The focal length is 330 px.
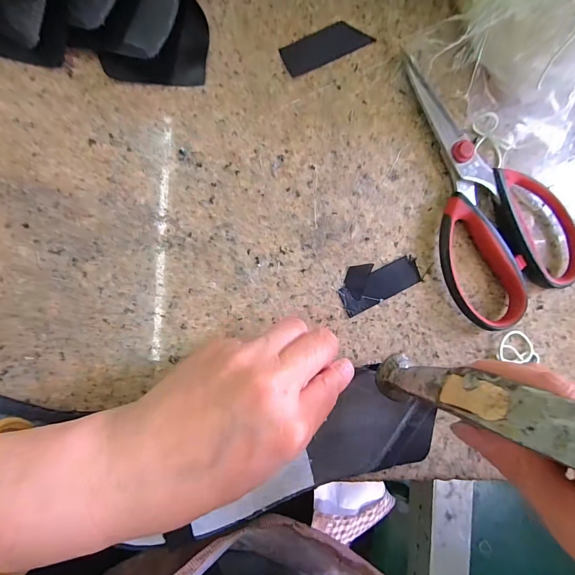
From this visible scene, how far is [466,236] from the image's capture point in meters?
0.230

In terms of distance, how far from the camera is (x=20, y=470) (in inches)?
4.92

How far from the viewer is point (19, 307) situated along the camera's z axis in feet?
0.623

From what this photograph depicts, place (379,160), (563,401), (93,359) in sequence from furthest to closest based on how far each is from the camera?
(379,160) → (93,359) → (563,401)

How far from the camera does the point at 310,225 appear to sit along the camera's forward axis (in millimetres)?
214

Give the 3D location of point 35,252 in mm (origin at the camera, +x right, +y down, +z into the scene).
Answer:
(-144, -20, 191)

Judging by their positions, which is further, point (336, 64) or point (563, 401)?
point (336, 64)

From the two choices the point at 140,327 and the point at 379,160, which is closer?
the point at 140,327

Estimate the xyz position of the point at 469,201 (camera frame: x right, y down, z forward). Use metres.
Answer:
(0.118, -0.056, 0.216)

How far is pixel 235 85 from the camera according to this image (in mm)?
206

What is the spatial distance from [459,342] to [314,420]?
13.8 cm

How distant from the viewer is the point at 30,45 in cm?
18.2

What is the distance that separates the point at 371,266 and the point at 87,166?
0.597 feet

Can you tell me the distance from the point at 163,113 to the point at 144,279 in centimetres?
10.0

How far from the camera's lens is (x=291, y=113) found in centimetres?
21.1

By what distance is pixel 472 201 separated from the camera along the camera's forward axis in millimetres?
221

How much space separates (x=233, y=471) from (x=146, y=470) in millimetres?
34

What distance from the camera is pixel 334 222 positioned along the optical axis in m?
0.217

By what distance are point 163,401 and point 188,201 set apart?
0.118 metres

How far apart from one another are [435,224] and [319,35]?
143 millimetres

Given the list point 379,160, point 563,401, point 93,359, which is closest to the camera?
point 563,401

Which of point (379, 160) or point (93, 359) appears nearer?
point (93, 359)

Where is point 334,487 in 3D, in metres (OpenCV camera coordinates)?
(0.046, 0.198, 0.332)
